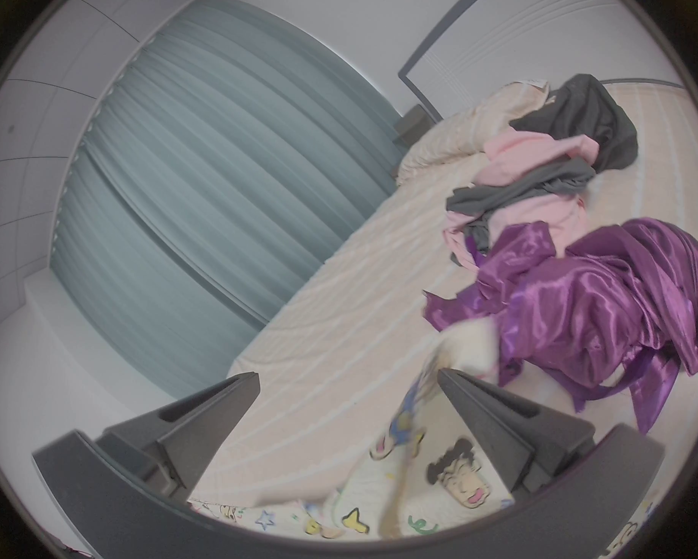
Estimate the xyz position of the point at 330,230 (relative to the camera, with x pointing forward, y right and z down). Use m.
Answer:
(1.212, -0.119, -0.309)

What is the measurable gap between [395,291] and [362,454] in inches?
11.36

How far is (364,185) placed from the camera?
45.69 inches

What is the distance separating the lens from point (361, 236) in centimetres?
81.8

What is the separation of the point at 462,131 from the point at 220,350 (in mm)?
1932

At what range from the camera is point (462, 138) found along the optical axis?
470 millimetres

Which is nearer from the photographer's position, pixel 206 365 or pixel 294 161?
pixel 294 161

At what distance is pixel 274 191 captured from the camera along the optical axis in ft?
3.538

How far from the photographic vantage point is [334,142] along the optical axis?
1.044m

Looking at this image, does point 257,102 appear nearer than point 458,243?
No

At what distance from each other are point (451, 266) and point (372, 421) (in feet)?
0.894

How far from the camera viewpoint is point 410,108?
0.961 meters

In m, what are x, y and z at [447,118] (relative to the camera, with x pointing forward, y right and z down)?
(0.782, 0.519, -0.831)

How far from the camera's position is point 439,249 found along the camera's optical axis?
0.372m

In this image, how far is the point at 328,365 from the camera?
39.3 cm

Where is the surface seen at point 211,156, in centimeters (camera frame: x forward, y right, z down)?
(92.7, -84.8, -76.1)

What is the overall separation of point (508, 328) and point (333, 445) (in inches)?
10.93

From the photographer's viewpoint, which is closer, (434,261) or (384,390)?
(384,390)

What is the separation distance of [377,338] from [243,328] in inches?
51.22

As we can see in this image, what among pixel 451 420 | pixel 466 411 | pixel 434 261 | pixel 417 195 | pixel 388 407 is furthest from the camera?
pixel 417 195

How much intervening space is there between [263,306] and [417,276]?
3.940 ft

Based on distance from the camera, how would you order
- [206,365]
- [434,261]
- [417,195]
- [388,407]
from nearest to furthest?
[388,407] → [434,261] → [417,195] → [206,365]

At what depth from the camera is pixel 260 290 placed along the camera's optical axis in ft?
4.144
